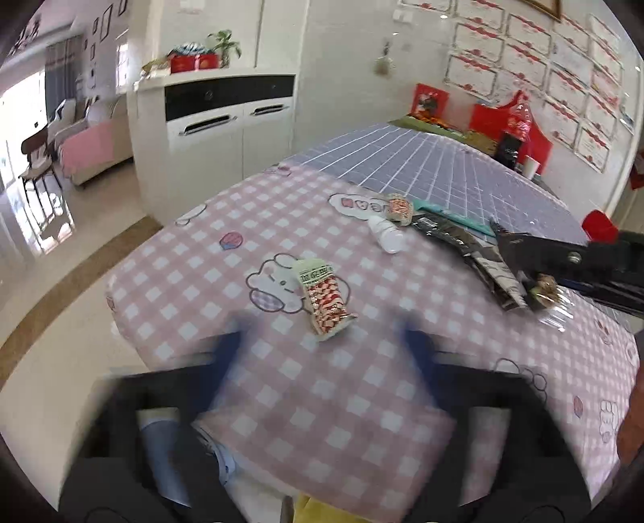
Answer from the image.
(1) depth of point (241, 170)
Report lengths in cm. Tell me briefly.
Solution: Around 121.0 cm.
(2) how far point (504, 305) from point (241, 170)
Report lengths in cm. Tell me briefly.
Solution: Roughly 127.1 cm in a straight line.
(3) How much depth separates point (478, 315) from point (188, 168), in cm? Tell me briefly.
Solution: 71.8 cm, approximately.
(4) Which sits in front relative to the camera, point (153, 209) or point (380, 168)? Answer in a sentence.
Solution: The nearer one is point (380, 168).
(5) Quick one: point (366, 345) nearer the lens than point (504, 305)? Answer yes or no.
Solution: Yes.
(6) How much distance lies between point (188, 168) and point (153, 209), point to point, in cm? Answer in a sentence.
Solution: It's about 48.5 cm.
